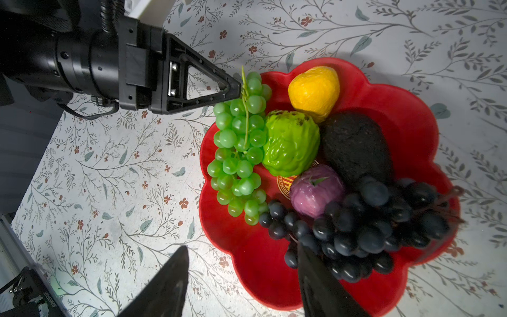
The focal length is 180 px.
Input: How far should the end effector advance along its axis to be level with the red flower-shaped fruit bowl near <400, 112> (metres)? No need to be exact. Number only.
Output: 0.11
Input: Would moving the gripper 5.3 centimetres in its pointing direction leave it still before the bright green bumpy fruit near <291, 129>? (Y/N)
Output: Y
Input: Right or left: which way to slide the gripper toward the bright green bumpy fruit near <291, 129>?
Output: right
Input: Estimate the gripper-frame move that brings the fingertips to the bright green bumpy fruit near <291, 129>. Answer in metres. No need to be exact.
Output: 0.05 to the right, 0.03 up and 0.11 forward
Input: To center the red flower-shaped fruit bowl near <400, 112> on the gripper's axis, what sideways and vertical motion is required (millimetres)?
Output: 154 to the right and 44 up
